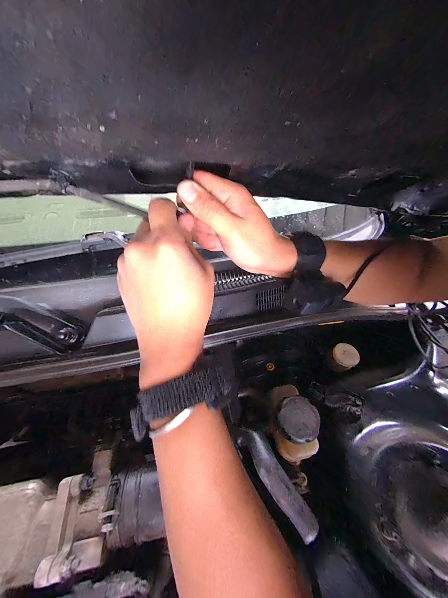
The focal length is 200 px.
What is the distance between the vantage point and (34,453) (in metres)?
0.308

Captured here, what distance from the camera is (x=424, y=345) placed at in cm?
37.3

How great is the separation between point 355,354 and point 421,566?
26.0cm

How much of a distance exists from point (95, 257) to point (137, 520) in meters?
0.357

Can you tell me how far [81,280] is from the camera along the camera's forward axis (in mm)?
339

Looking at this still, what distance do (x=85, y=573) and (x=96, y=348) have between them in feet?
0.762

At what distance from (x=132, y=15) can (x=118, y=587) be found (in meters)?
0.418

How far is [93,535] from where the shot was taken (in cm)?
22.9

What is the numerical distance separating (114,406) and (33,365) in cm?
21.1

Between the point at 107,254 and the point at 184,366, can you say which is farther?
the point at 107,254

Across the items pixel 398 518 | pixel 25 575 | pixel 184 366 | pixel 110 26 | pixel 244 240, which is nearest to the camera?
pixel 110 26

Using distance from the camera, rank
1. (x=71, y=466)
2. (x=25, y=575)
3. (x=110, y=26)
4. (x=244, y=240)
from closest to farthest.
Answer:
(x=110, y=26) < (x=244, y=240) < (x=25, y=575) < (x=71, y=466)

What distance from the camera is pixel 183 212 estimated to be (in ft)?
0.580

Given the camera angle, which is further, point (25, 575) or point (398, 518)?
point (398, 518)

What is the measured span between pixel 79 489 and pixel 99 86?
1.229ft

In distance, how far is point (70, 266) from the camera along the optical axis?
339mm

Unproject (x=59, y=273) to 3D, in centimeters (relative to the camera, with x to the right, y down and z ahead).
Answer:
(-27.0, -4.2, 33.5)

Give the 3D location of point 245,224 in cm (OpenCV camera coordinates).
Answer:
(1.9, -6.4, 17.6)

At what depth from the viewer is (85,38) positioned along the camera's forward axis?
8.6 centimetres

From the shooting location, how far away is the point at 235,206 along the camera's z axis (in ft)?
0.585

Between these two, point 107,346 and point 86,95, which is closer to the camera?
point 86,95

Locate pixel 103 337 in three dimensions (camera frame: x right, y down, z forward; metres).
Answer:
(-0.185, 0.060, 0.315)

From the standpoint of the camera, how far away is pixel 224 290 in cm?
33.7
